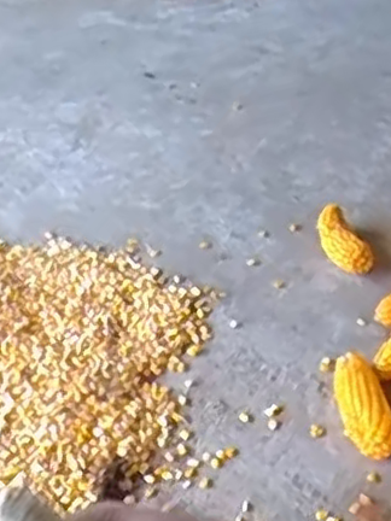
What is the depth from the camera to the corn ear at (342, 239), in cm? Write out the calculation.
Edge pixels: (320, 212), (367, 273)
True span parallel to the image plane: about 10.4 cm
Span in the image = sqrt((367 - 320)^2 + (273 - 212)^2) = 77 px
Focal length: about 770 px
Distance from the camera = focal length * true span / span in the image = 770 * 10.4 / 77 = 104.0 cm
